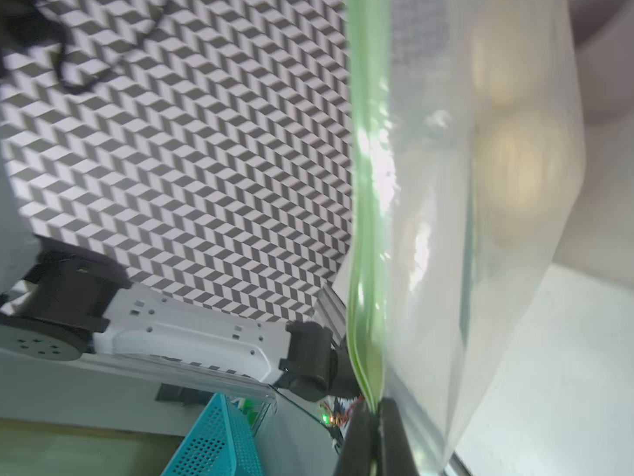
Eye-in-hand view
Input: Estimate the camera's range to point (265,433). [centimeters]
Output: 65.8 cm
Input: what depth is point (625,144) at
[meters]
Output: 0.236 m
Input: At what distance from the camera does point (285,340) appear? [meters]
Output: 0.387 m
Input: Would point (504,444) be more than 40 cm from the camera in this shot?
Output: nope
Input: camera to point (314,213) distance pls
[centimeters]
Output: 67.6 cm
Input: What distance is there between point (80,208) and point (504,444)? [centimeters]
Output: 69.1 cm
